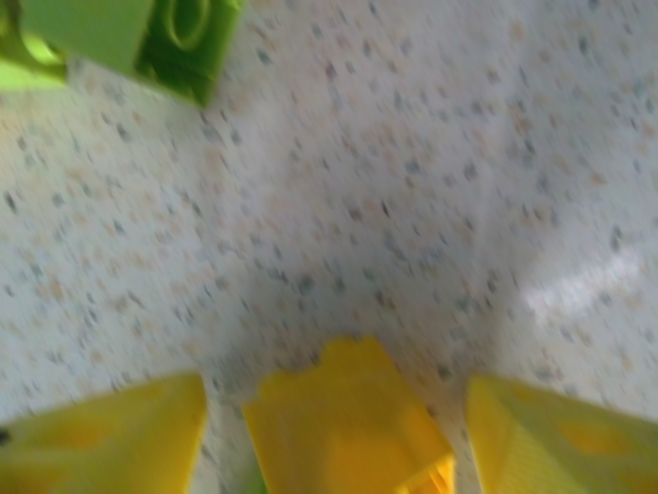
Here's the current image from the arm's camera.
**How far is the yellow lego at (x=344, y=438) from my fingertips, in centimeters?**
2.1 cm.

